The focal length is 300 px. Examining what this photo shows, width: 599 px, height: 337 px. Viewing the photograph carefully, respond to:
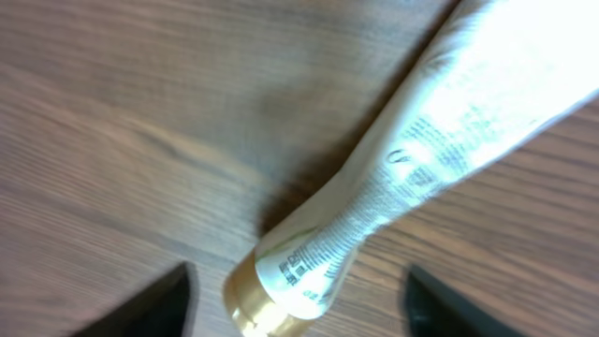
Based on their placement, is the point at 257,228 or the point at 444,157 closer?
the point at 444,157

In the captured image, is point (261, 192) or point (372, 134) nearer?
point (372, 134)

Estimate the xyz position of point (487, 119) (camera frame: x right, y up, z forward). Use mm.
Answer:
(76, 19, 120)

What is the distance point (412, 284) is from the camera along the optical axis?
3.29 inches

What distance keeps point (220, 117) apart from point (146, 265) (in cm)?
12.2

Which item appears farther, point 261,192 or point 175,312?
point 261,192

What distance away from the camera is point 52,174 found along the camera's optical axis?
18.7 cm

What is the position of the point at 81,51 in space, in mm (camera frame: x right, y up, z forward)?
(-112, 60, 156)

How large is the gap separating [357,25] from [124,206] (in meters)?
0.172

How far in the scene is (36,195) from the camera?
0.194 meters

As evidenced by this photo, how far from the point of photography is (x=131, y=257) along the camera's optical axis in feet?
0.677

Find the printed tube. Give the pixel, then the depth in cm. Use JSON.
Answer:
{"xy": [393, 178], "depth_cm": 12.7}

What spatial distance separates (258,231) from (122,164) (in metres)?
0.091

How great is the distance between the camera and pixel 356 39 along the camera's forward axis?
0.141 m

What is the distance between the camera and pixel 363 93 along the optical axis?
150mm

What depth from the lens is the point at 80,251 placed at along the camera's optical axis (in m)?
0.209

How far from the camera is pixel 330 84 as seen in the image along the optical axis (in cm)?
15.0

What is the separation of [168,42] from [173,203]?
0.092 metres
